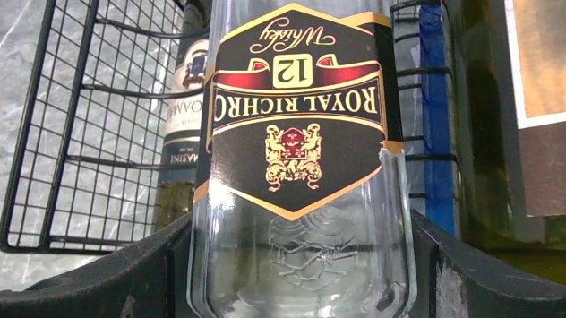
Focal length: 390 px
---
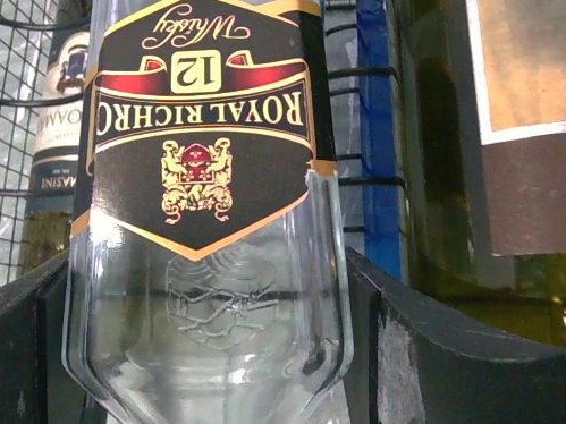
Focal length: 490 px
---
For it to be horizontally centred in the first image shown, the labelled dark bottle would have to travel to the right.
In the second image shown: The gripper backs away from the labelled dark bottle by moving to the right.
